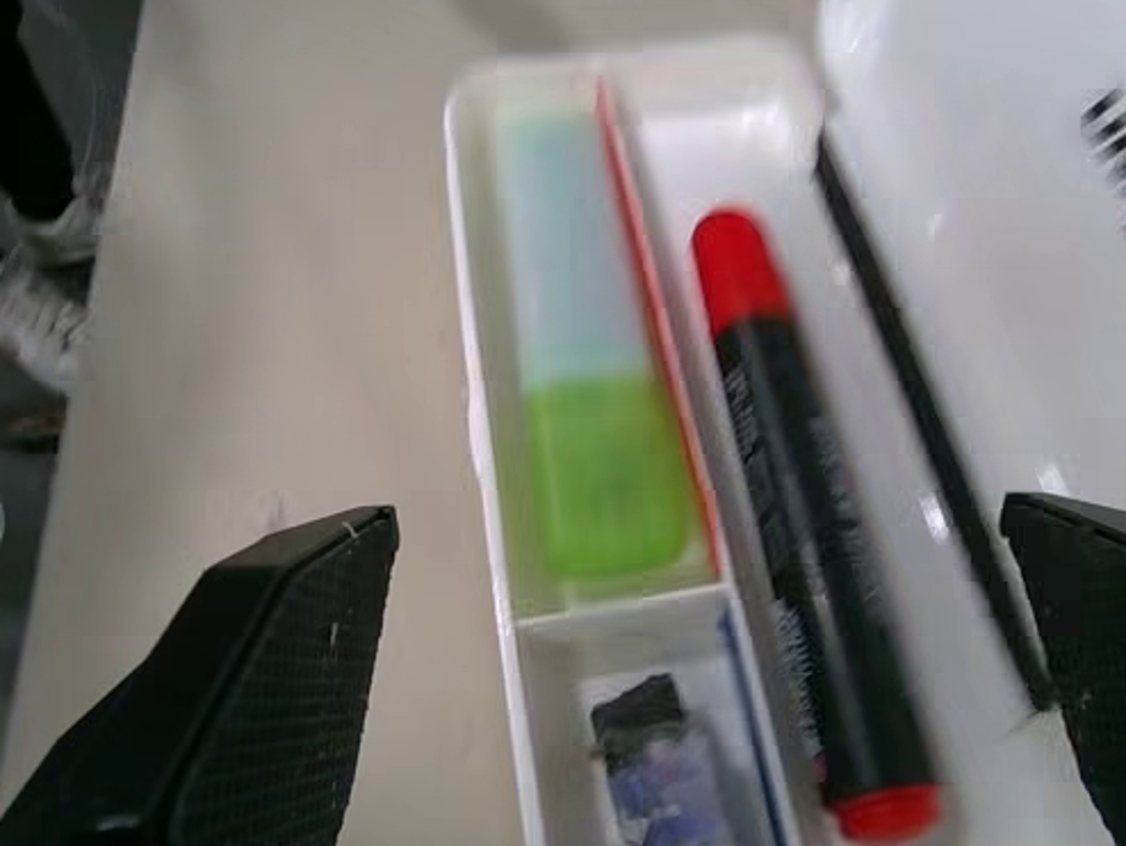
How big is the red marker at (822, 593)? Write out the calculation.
True size: about 12.6 cm
Opposite edges: (716, 212), (892, 840)
Size in pixels = sqrt((892 - 716)^2 + (840 - 212)^2) = 652 px
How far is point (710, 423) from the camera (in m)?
0.186
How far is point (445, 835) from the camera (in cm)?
14.9
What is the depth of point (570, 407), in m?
0.173
